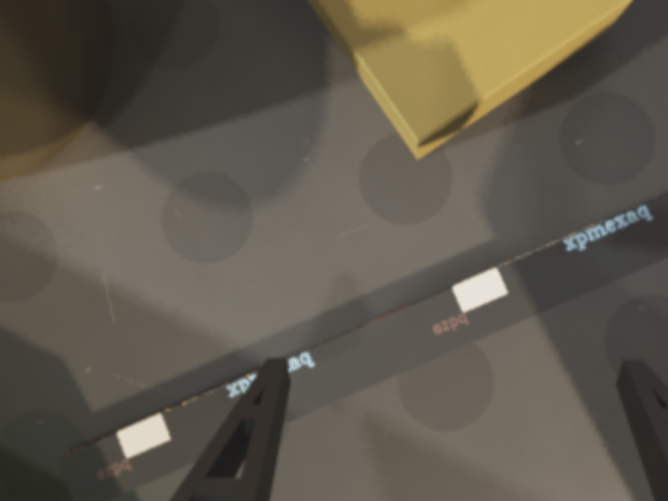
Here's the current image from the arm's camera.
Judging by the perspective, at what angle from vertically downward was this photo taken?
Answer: 8 degrees.
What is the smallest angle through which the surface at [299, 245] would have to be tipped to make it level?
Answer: 0 degrees.
